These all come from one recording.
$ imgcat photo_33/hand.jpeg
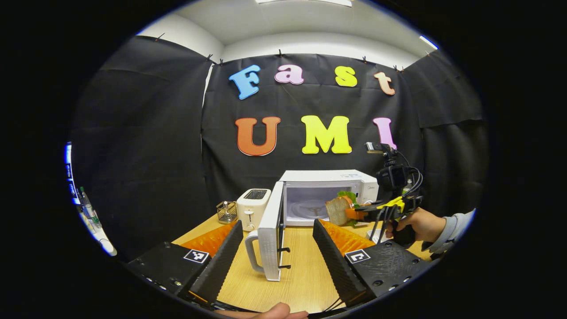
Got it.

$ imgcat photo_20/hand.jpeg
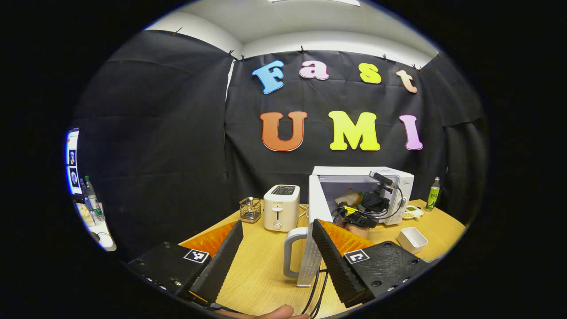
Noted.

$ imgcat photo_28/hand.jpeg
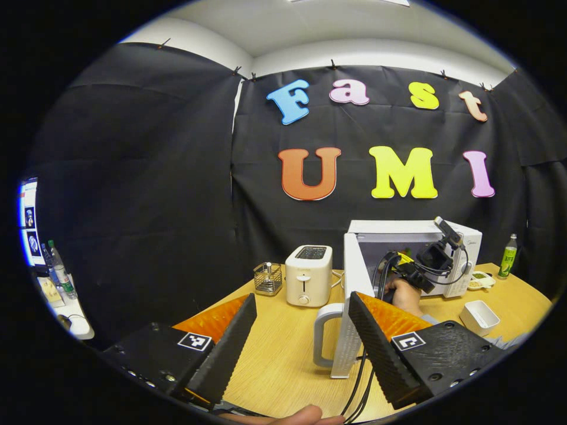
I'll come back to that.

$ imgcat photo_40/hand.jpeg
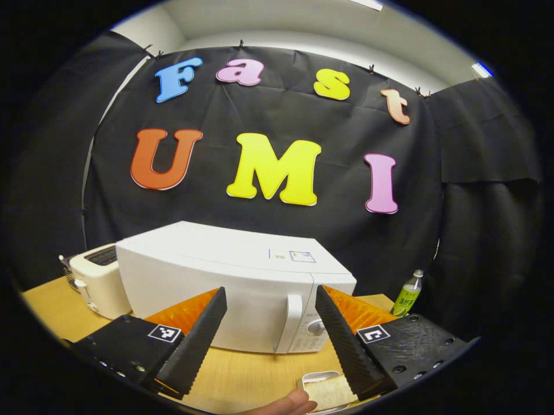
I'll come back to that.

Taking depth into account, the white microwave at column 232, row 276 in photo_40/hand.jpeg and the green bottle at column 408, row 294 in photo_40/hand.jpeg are 44 cm apart.
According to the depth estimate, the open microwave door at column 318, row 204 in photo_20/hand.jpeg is 21 cm from the camera.
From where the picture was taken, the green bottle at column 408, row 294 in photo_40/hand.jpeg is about 34 cm away.
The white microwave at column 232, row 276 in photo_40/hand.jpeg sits 22 cm from the camera.
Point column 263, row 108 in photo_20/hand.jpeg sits 90 cm from the camera.
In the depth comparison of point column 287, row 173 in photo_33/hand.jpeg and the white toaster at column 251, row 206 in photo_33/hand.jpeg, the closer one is the white toaster at column 251, row 206 in photo_33/hand.jpeg.
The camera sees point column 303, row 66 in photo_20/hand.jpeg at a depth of 83 cm.
